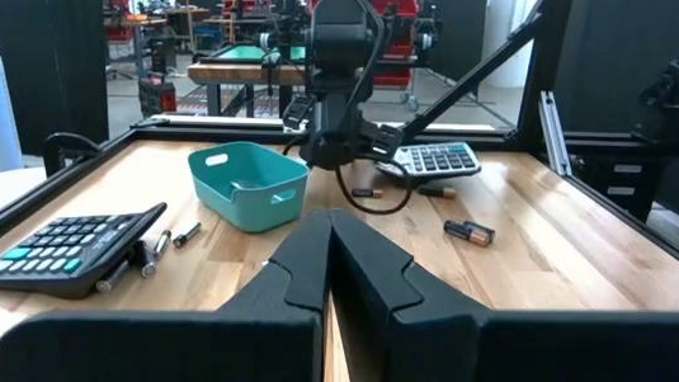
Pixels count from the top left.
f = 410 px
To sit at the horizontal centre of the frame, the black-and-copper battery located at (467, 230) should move left.
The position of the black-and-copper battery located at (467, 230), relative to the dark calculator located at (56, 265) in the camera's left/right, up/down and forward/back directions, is 15.8 inches right, 0.5 inches up and 3.9 inches forward.
